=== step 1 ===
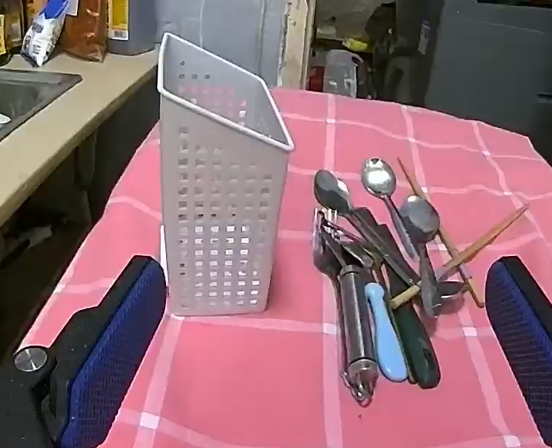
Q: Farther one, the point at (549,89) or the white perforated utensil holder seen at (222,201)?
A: the point at (549,89)
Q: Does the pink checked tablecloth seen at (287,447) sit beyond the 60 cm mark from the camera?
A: no
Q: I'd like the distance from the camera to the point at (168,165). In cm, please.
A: around 24.9 cm
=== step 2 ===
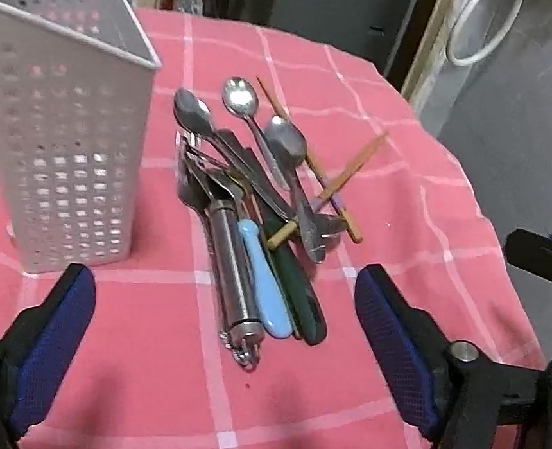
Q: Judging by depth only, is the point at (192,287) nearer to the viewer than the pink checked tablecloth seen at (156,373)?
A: no
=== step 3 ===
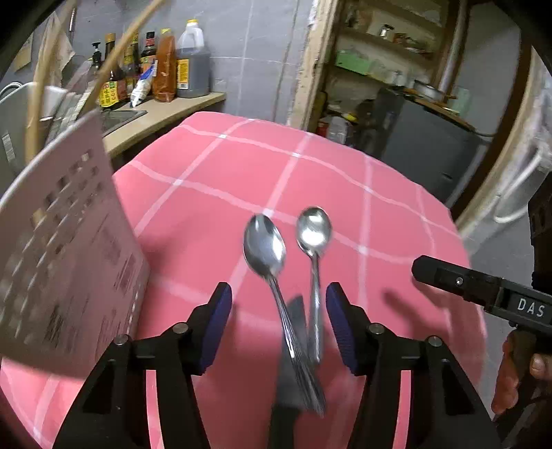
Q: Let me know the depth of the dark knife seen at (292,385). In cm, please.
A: around 11.5 cm
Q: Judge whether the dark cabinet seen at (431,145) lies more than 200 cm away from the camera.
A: no
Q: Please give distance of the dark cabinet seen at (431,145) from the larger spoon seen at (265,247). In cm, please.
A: around 96.4 cm
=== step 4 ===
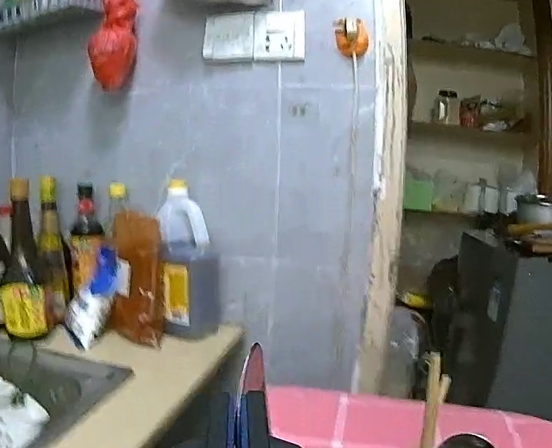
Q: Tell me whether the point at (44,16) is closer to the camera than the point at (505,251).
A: yes
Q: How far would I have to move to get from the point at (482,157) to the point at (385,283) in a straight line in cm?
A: around 142.2 cm
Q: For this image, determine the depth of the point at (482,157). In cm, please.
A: around 184.4 cm
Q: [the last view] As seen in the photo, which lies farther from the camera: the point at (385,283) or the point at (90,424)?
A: the point at (385,283)
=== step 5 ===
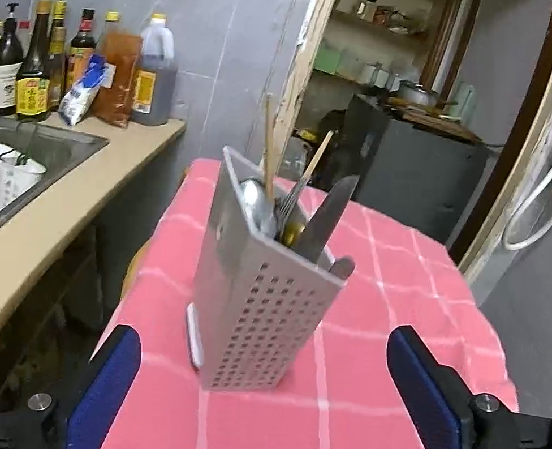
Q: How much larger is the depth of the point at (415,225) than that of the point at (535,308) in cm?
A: around 55.1 cm
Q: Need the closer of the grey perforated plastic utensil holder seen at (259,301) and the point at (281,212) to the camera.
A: the grey perforated plastic utensil holder seen at (259,301)
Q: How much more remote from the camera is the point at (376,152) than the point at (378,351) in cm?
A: around 80.4 cm
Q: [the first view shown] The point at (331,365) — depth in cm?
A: around 29.8 cm
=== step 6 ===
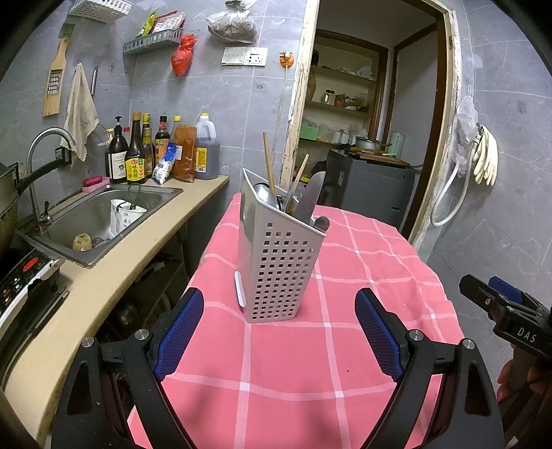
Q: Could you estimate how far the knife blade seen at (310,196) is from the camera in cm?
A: around 23.2 cm
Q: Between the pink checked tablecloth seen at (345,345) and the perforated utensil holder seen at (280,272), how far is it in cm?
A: around 13.3 cm
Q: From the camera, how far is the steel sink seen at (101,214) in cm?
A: around 54.4 cm
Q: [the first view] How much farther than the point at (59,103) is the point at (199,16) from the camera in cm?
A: around 22.9 cm
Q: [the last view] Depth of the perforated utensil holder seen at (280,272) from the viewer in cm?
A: around 21.8 cm
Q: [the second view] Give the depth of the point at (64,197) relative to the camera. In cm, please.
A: around 16.6 cm
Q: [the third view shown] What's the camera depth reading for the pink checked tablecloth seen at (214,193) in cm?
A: around 20.5 cm
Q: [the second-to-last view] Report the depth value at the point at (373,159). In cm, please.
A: around 117.4 cm
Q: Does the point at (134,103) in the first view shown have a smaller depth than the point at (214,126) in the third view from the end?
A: no
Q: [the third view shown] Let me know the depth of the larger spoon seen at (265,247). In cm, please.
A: around 17.2 cm
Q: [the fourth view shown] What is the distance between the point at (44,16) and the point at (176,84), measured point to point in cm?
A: around 29.0 cm
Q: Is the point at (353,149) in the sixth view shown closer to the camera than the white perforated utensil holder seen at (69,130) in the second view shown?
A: no
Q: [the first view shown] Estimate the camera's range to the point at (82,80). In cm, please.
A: around 65.6 cm
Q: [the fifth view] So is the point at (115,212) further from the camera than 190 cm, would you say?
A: no
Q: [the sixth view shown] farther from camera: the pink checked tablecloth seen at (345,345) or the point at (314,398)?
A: the pink checked tablecloth seen at (345,345)
